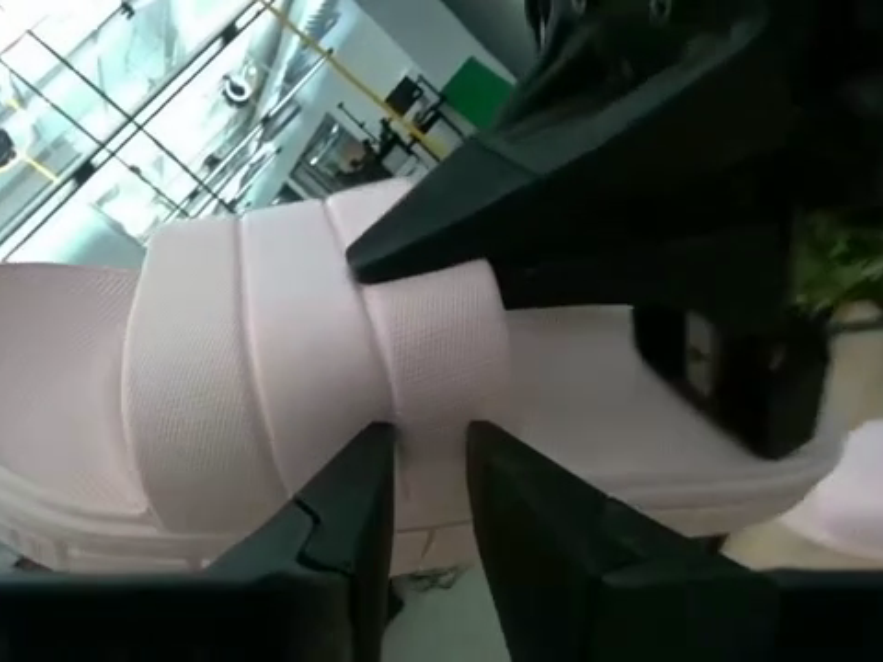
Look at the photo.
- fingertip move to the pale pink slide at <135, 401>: 5 cm left / 1 cm up / 1 cm back
